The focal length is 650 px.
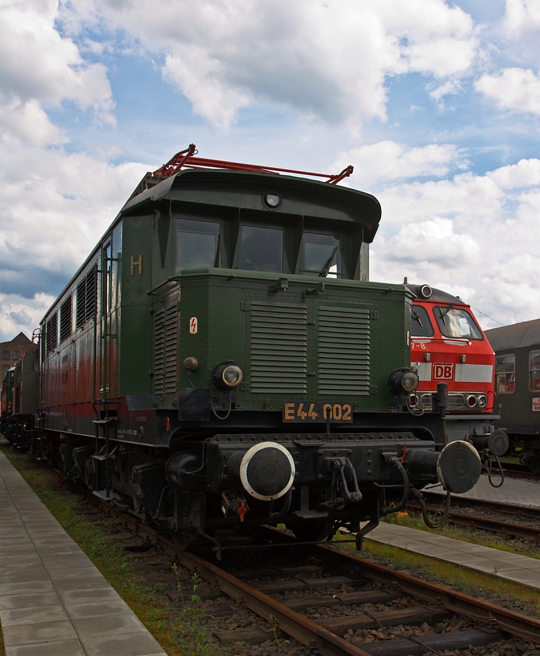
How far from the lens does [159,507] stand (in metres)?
6.09

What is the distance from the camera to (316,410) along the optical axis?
19.3 ft

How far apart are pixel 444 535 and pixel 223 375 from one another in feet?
14.5

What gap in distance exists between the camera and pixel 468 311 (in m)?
12.6

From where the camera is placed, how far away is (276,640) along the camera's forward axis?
4.21m

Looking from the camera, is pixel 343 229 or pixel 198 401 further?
pixel 343 229

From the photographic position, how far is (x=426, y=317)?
39.4ft

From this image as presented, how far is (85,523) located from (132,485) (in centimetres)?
287

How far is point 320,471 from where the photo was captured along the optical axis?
212 inches

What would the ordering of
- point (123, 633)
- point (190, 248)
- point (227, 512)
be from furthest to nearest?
point (190, 248), point (227, 512), point (123, 633)

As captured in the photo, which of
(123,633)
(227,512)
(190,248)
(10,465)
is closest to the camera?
(123,633)

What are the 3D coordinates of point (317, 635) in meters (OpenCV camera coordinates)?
(0.31, 2.02, 4.25)

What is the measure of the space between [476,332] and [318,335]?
23.3 feet

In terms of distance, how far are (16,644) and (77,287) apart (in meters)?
6.93

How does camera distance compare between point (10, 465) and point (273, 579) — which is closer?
point (273, 579)

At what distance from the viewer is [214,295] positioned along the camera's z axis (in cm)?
584

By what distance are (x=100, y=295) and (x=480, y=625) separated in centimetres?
564

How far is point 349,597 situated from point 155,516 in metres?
1.97

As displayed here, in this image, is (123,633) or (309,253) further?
(309,253)

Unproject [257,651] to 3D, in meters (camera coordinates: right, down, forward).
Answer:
(-0.08, 2.15, 4.30)

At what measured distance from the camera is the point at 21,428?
25.1 meters

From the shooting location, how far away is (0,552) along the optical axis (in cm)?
704

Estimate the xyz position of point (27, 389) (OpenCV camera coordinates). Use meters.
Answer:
(-7.76, 1.96, 20.69)
